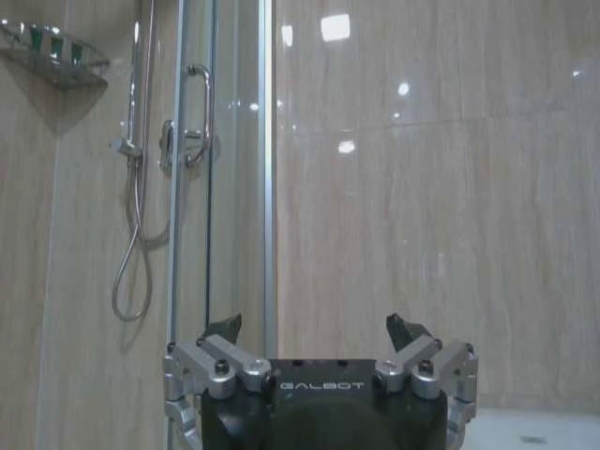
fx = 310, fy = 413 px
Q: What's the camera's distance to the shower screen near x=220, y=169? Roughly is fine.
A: 68 centimetres.
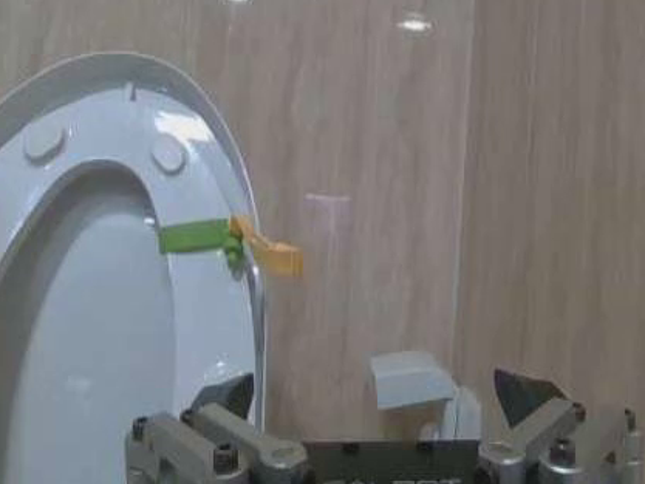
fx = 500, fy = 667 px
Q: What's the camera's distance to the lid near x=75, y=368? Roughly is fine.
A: 56 centimetres.
